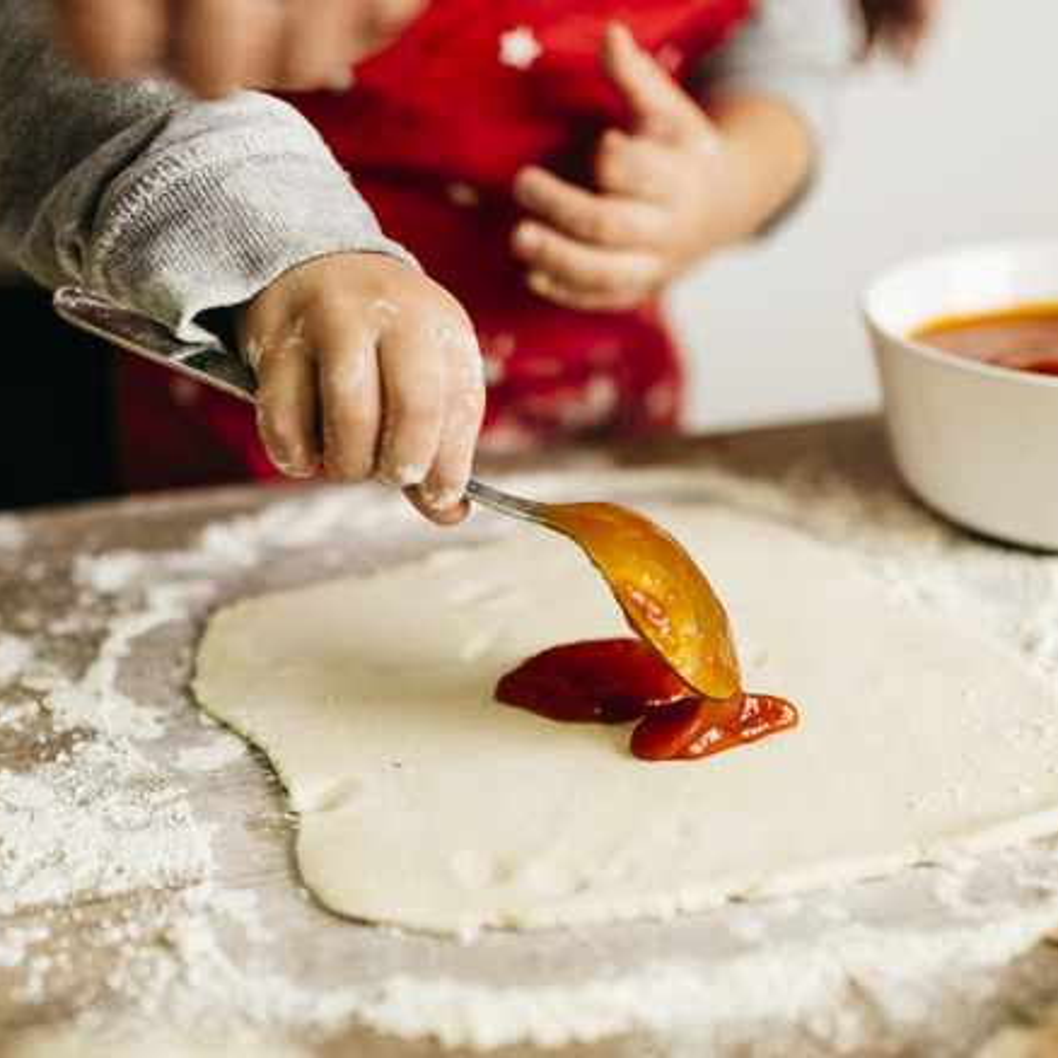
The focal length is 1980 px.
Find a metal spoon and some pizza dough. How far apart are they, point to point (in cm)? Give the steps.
Metal spoon: at (588, 525), depth: about 52.6 cm
Pizza dough: at (578, 791), depth: about 49.1 cm
Offset in the image plane: about 6.6 cm
Depth offset = 52.6 - 49.1 = 3.5 cm
Distance = sqrt(offset in the image plane^2 + depth offset^2) = sqrt(6.6^2 + 3.5^2) = 7.5 cm
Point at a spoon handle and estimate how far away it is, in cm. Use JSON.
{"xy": [216, 370], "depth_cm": 50.2}
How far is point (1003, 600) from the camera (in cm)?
57.9
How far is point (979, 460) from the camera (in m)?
0.593
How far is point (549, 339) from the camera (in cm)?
70.9
